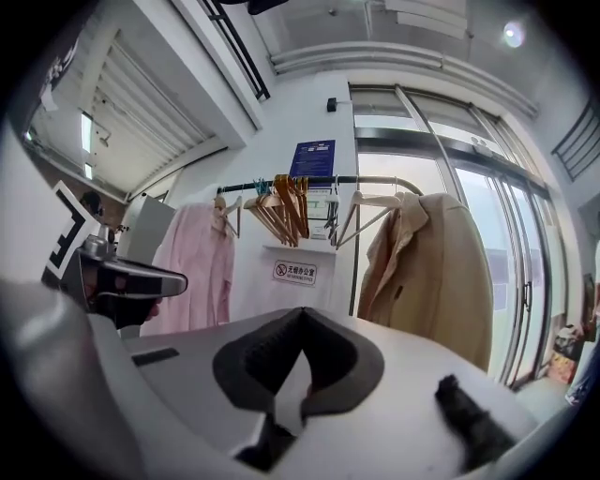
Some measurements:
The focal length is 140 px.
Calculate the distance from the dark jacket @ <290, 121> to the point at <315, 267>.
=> no dark jacket in this image
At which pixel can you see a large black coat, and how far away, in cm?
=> not in view
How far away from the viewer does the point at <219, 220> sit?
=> ~60.6 centimeters
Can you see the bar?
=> yes
